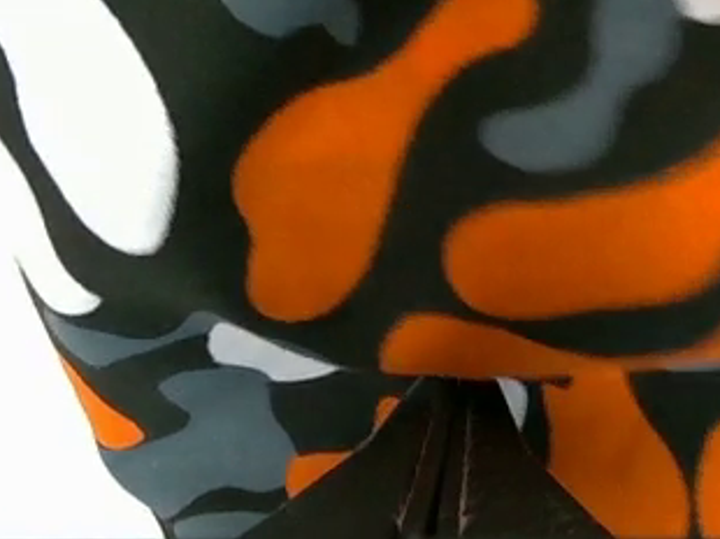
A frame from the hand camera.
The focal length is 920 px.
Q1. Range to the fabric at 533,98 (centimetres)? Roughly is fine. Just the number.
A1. 10

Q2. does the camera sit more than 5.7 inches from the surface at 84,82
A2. nope

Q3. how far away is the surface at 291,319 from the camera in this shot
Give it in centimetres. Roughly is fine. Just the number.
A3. 11

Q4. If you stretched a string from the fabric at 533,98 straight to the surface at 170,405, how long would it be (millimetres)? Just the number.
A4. 79

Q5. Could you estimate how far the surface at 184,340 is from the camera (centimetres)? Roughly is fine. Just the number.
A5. 14

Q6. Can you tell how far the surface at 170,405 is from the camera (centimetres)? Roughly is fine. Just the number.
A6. 15

